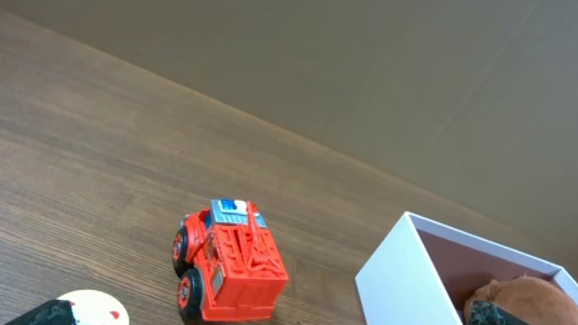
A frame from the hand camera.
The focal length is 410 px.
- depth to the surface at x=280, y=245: 39.9 centimetres
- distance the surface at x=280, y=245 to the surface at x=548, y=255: 51.9 centimetres
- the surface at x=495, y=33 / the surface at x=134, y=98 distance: 48.1 centimetres
